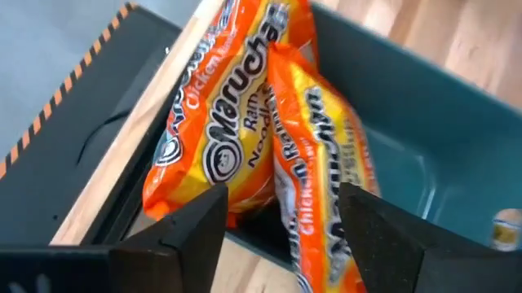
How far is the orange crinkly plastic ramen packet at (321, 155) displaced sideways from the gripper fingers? Right 1.5 centimeters.
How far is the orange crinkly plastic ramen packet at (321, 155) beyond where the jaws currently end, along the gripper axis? 1.1 centimeters.
